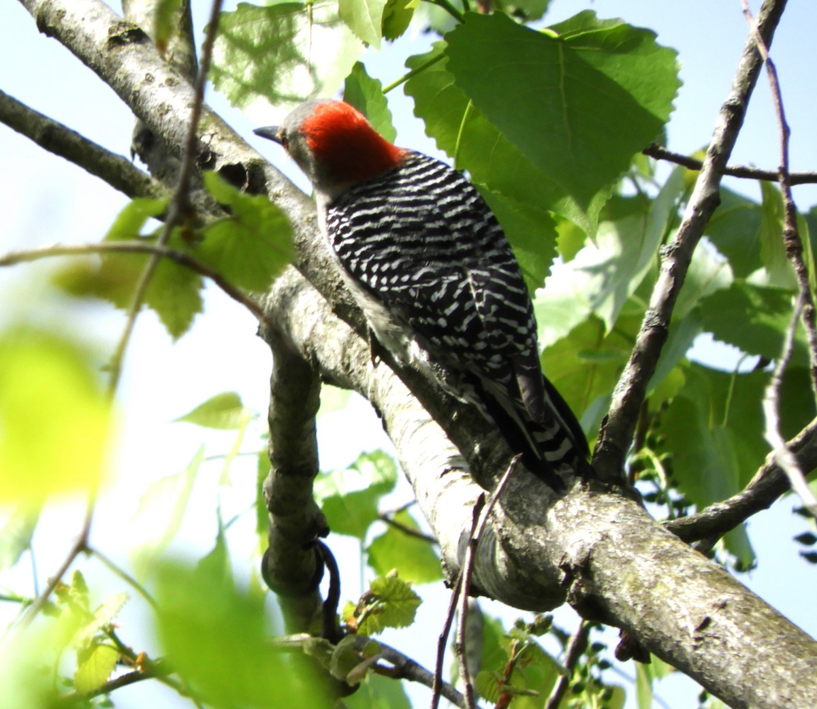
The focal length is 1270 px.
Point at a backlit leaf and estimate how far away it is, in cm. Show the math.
Location: (246, 237)
Edges: (215, 172), (268, 286)
Apparent size = √((268 - 215)² + (286 - 172)²) = 126 px
Physical size ≈ 5.2 cm
Distance = focal length × physical size / apparent size = 1270 × 5.2 / 126 = 52.4 cm
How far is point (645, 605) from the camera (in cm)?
60.5
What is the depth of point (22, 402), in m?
0.435
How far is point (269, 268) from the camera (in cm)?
53.0
